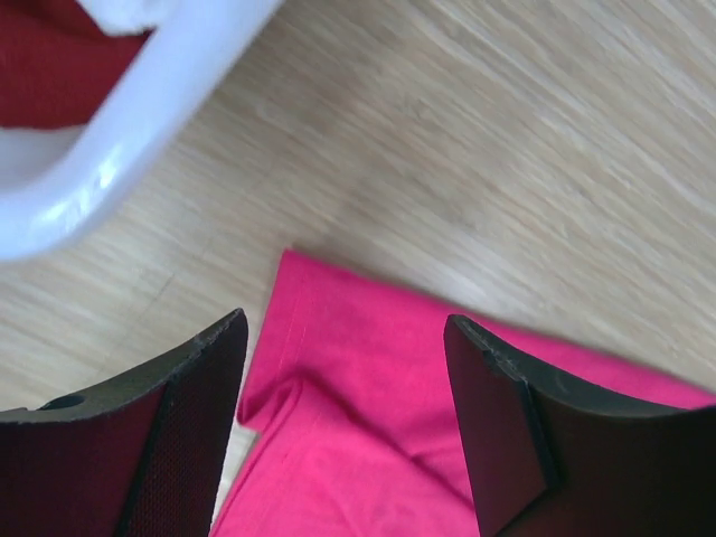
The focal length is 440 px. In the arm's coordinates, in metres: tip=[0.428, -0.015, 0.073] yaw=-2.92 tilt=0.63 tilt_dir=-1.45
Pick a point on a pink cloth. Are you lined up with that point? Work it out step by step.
Pink cloth: pixel (356, 455)
Spot straight below the gripper: (341, 279)
Offset right in the picture ≈ 0.008 m
Offset up in the picture ≈ -0.098 m
Picture right, in the arm's axes = (cos(yaw), sin(yaw)) = (cos(-2.92), sin(-2.92)) = (-0.976, -0.220)
Picture up, in the arm's axes = (-sin(yaw), cos(yaw)) = (0.220, -0.976)
Move = offset right · picture right + offset up · picture up = 0.008 · (-0.976, -0.220) + (-0.098) · (0.220, -0.976) = (-0.029, 0.094) m
New position = tip + move = (0.428, -0.015) + (-0.029, 0.094) = (0.399, 0.079) m
Length of the move = √((-0.029)² + 0.094²) = 0.098 m
Lined up (within 0.02 m)? 0.098 ≥ 0.02, so no
